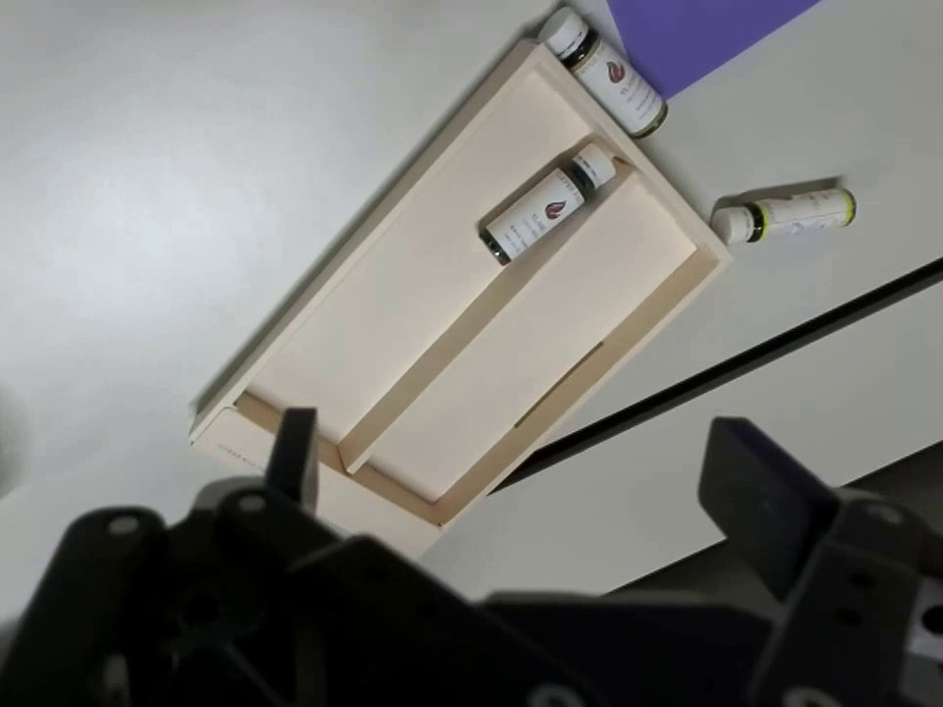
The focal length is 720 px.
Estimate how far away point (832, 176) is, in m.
0.44
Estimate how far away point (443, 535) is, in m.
0.53
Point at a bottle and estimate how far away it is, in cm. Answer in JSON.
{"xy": [605, 72], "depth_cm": 36.0}
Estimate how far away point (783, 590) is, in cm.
13.2
